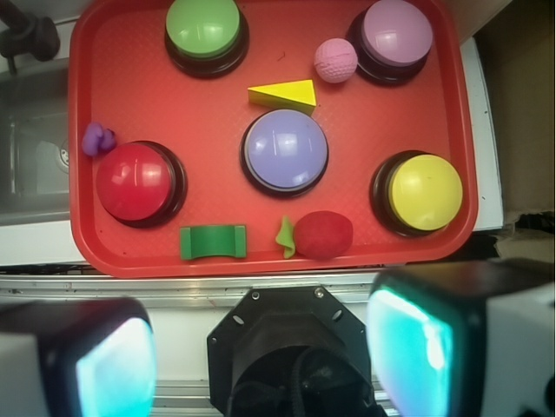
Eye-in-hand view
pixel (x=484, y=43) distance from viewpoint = 0.306 meters
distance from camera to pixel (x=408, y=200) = 0.261 meters
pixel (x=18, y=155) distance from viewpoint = 0.291 meters
